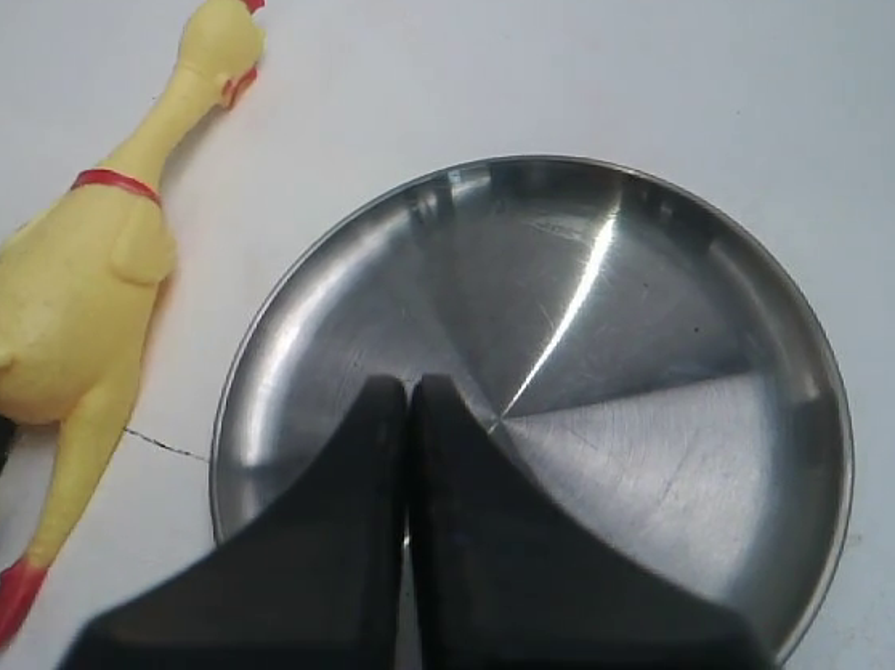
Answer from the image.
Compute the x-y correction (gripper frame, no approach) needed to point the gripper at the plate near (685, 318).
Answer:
right: 12.6 centimetres, down: 7.2 centimetres
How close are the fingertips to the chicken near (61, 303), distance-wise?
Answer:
~28.7 centimetres
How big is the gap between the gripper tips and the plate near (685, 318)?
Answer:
~25.4 centimetres
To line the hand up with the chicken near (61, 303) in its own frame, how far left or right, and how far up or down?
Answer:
left: 15.1 centimetres, down: 7.4 centimetres
